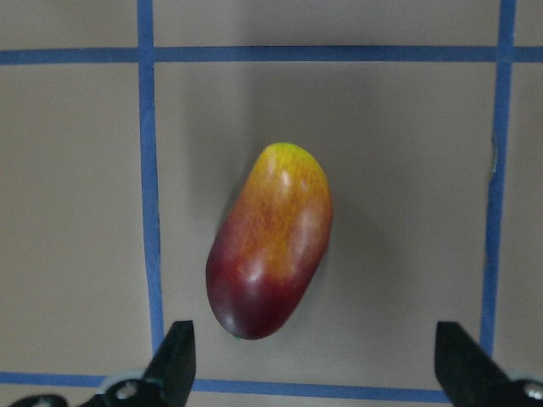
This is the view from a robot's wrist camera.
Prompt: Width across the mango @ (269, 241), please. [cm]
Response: Around 6.6 cm

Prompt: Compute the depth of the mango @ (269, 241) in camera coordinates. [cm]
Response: Around 23.1 cm

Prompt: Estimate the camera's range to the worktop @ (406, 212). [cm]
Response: Around 27.4 cm

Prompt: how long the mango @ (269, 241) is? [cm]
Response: Around 12.0 cm

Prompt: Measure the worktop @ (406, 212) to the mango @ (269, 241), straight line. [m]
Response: Around 0.106 m

